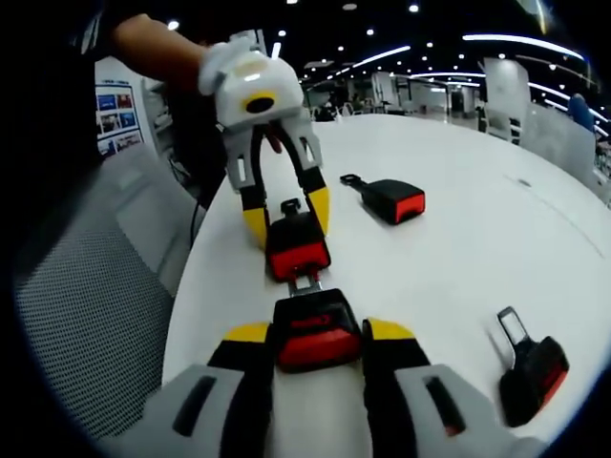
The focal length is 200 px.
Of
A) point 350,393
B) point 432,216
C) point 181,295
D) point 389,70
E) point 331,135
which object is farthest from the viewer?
point 389,70

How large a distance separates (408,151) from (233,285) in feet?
1.531

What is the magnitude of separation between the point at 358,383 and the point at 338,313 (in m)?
0.047

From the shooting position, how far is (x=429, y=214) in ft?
0.685

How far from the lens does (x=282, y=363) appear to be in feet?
0.313

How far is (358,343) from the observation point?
9.8cm

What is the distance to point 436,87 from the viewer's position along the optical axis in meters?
3.785

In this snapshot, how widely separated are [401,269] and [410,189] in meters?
0.098

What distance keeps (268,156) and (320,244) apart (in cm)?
52.7

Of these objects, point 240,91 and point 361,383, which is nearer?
point 361,383

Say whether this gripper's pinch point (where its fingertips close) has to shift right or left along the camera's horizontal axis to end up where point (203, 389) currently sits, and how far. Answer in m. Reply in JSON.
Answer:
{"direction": "left", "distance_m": 0.040}

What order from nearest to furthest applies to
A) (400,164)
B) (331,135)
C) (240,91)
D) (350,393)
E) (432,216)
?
(350,393), (240,91), (432,216), (400,164), (331,135)

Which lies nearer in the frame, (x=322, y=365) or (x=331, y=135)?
(x=322, y=365)

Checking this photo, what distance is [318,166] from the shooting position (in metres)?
0.192

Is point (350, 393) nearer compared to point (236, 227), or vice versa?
point (350, 393)

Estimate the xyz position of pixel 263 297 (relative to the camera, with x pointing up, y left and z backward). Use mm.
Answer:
(-53, 40, -160)

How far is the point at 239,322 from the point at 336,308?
0.271 ft

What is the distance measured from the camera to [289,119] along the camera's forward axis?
0.177 m

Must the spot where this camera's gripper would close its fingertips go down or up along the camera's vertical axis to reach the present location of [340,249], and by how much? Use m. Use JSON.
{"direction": "up", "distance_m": 0.046}

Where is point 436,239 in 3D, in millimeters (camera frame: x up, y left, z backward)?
(-5, -125, -174)

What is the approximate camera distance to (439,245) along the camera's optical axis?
0.167 metres

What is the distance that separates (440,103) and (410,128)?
569.9 cm

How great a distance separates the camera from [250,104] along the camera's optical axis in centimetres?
12.9

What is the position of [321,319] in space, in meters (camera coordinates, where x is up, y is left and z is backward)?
(-0.048, -0.005, -0.105)

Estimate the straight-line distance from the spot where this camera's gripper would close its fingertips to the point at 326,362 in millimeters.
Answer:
30

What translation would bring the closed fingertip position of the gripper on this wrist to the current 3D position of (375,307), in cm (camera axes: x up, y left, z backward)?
(0.8, -4.2, -0.8)

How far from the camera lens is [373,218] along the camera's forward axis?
0.730 feet
